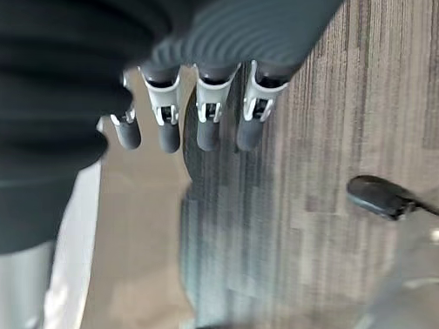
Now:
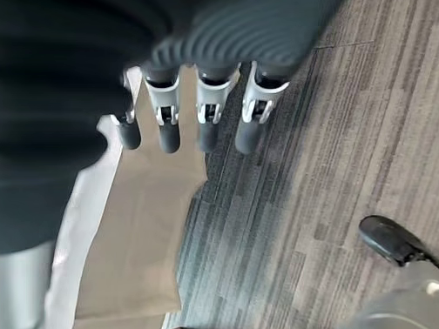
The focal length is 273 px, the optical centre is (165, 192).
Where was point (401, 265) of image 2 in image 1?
[395, 218]
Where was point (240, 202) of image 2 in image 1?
[227, 192]
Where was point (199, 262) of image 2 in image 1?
[201, 260]
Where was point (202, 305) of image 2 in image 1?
[213, 301]
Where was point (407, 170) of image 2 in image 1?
[379, 125]
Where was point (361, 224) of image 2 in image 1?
[348, 187]
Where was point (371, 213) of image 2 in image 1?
[356, 174]
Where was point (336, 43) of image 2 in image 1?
hidden
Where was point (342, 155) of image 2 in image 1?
[315, 124]
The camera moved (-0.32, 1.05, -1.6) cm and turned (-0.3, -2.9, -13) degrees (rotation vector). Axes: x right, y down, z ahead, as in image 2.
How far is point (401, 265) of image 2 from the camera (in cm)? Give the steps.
Same point in image 1: (395, 218)
Lens distortion: small
With the camera's turn undone = (395, 218) rotated by (0.3, 2.9, 13) degrees = (407, 273)
Parallax in y = 273 - 265 = 8 px, too small to triangulate
Estimated depth ~ 50.8 cm
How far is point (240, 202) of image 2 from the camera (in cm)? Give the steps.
Same point in image 1: (227, 192)
Lens distortion: small
With the camera's turn undone = (227, 192) rotated by (0.3, 2.9, 13) degrees = (240, 206)
Parallax in y = 206 - 202 = 4 px, too small to triangulate
Estimated depth ~ 76.9 cm
